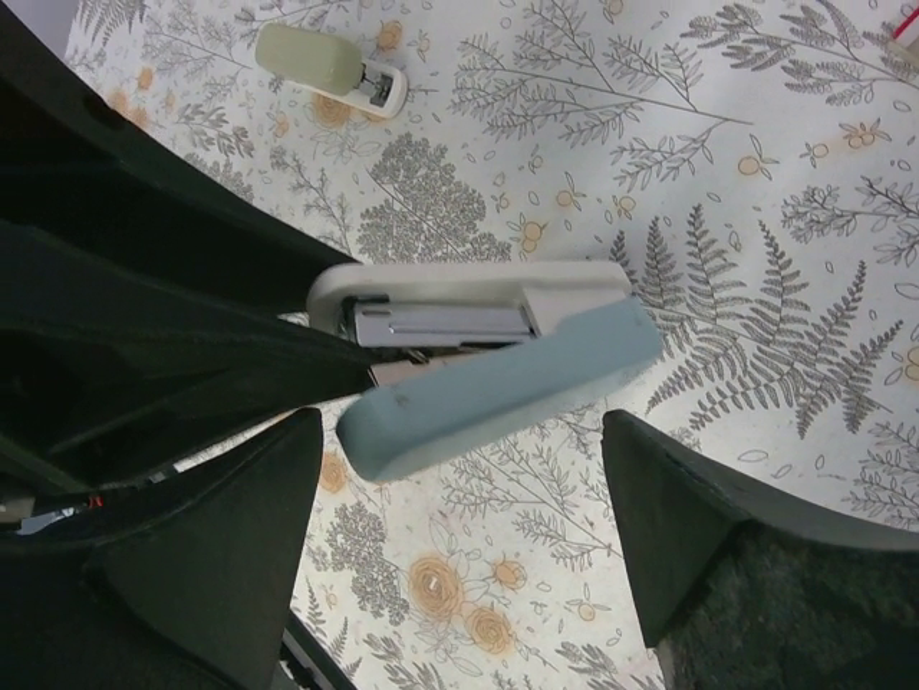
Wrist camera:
> how far is the white stapler at (498, 345) in front of gripper along the direction its pointing
1 inch
> For alignment with the white stapler at (498, 345), would you move the gripper left or right?
right
